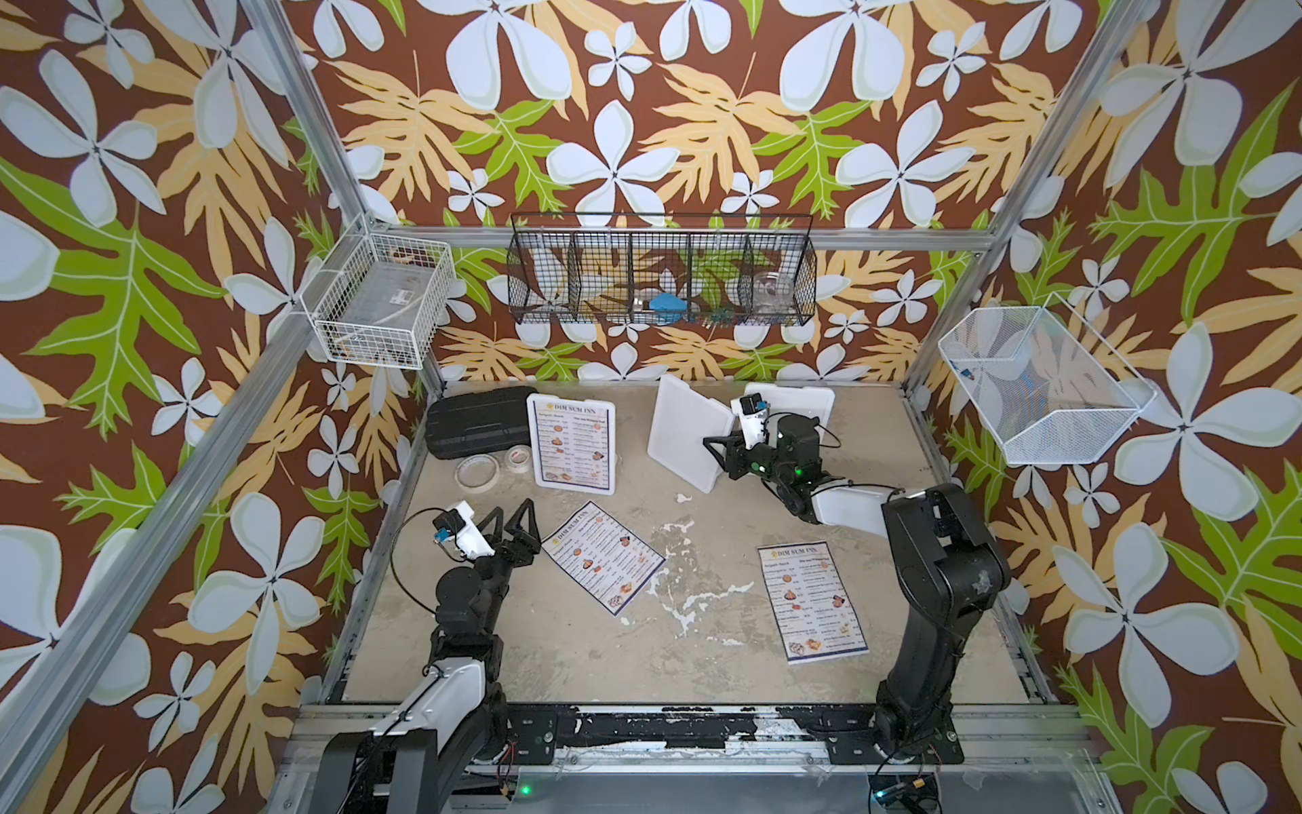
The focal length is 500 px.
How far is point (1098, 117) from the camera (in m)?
0.757
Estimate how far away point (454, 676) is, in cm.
58.4
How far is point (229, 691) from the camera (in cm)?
64.6
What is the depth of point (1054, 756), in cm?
73.9
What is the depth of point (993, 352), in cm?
98.5
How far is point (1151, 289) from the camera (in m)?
0.663
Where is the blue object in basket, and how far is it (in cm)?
(668, 307), 95.8 cm
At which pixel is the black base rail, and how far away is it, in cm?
(527, 734), 75.5 cm
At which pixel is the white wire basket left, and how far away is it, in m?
(378, 299), 0.863 m
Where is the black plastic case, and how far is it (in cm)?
(460, 424), 106.8 cm
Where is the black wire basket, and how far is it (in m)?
(576, 267), 0.985 m
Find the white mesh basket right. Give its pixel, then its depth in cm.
(1045, 387), 84.1 cm
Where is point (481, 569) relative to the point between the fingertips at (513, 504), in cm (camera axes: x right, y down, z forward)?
-2.2, 8.2, -9.6
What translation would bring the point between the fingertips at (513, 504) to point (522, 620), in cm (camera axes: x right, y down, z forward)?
-0.2, 21.7, 6.5
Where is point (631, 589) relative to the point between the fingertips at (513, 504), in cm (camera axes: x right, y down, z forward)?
19.3, 16.8, 8.2
